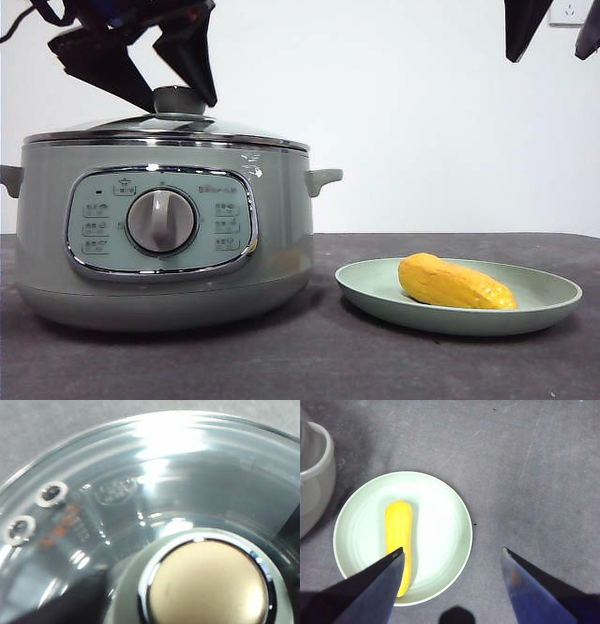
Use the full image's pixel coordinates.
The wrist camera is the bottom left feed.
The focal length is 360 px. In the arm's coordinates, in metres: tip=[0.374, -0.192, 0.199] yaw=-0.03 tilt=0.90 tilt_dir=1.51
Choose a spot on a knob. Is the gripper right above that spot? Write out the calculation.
Knob: pixel (208, 603)
Going straight down, the gripper lands at: (198, 577)
Gap right in the image ≈ 0.001 m
Gap up in the image ≈ -0.023 m
Image right, in the arm's axes = (cos(yaw), sin(yaw)) = (cos(-0.03), sin(-0.03)) = (1.000, -0.030)
Image up, in the arm's axes = (-sin(yaw), cos(yaw)) = (0.030, 1.000)
Move = gap right * image right + gap up * image up = 0.001 * (1.000, -0.030) + (-0.023) * (0.030, 1.000) = (0.000, -0.023) m
Goal = tip + move = (0.374, -0.192) + (0.000, -0.023) = (0.374, -0.215) m
Distance to move = sqrt(0.000^2 + (-0.023)^2) = 0.023 m
Lined up (within 0.02 m)? 0.023 >= 0.02, so no
